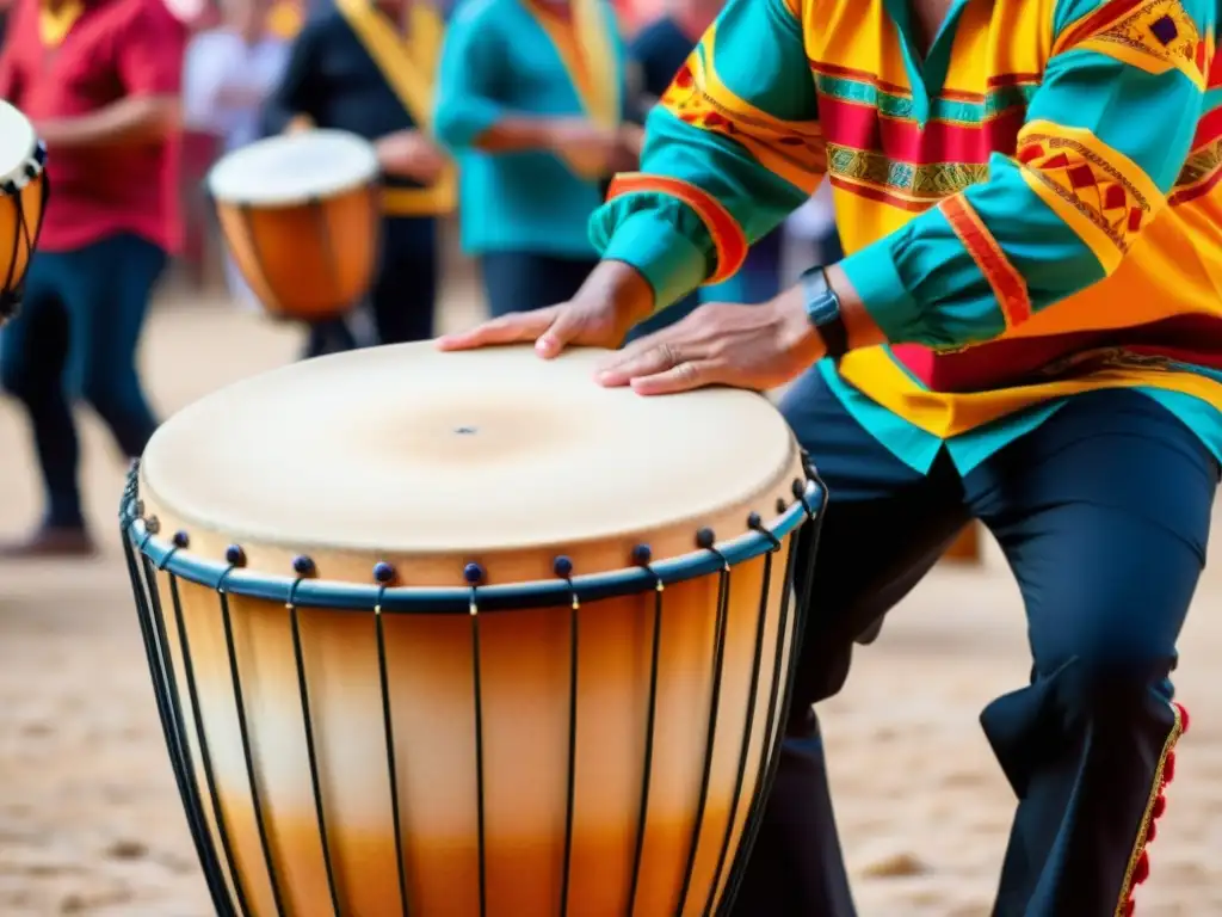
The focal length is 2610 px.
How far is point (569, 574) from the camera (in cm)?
159.2
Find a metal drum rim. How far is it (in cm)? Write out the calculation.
Position in the image: (462, 596)
Edges: (140, 552), (819, 512)
Apparent size = sqrt((819 - 140)^2 + (552 - 512)^2) = 680 px
Real size: about 41.7 cm
Distance from the camera = focal length * real size / apparent size = 2610 * 41.7 / 680 = 160.1 cm
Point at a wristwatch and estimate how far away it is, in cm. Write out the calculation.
Position in the image: (825, 311)
Edges: (809, 268), (840, 357)
Apparent size = sqrt((840 - 809)^2 + (357 - 268)^2) = 94 px
Real size: about 6.5 cm
Distance from the camera = focal length * real size / apparent size = 2610 * 6.5 / 94 = 180.5 cm
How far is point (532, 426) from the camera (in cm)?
173.9
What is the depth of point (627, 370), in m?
1.806
